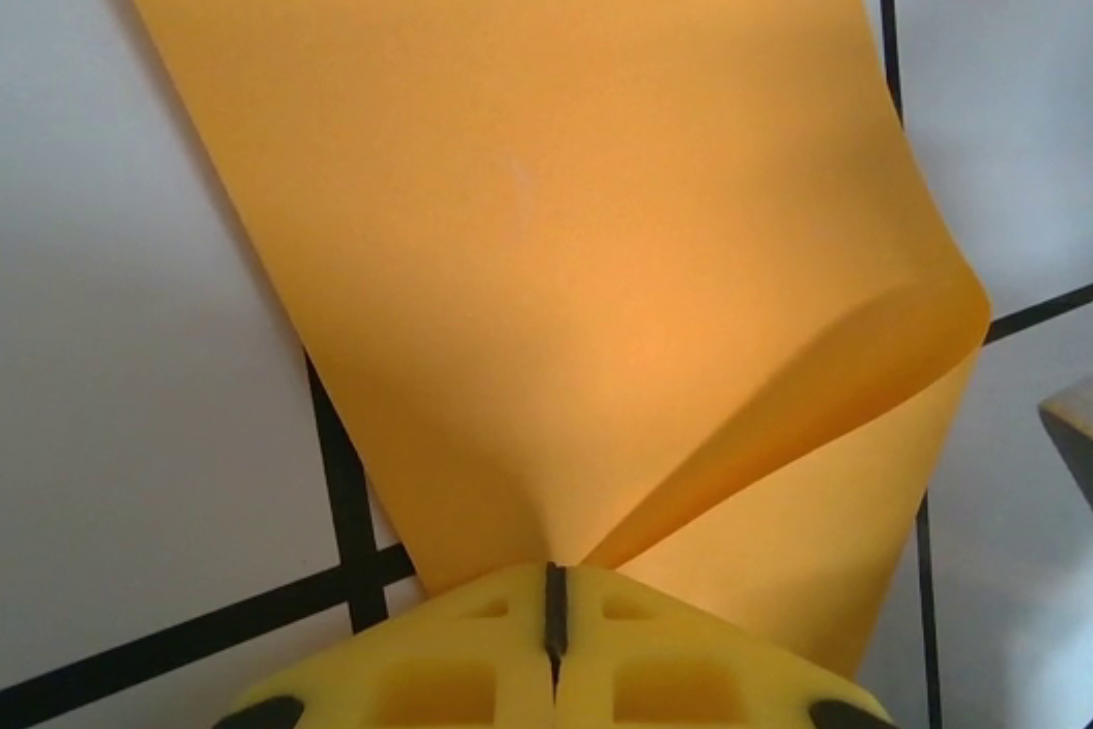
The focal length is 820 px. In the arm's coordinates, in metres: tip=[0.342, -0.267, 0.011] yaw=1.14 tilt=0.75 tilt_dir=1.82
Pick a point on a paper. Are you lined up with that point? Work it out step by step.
Paper: pixel (548, 182)
Going straight down, the gripper lands at: (539, 599)
Offset right in the image ≈ 0.000 m
Offset up in the image ≈ 0.050 m
Image right, in the arm's axes = (cos(yaw), sin(yaw)) = (cos(1.14), sin(1.14)) = (0.418, 0.909)
Image up, in the arm's axes = (-sin(yaw), cos(yaw)) = (-0.909, 0.418)
Move = offset right × image right + offset up × image up = 0.000 × (0.418, 0.909) + 0.050 × (-0.909, 0.418) = (-0.045, 0.021) m
Goal = tip + move = (0.342, -0.267) + (-0.045, 0.021) = (0.297, -0.246) m
Distance to move = √((-0.045)² + 0.021²) = 0.050 m
Lined up (within 0.02 m)? 0.050 ≥ 0.02, so no
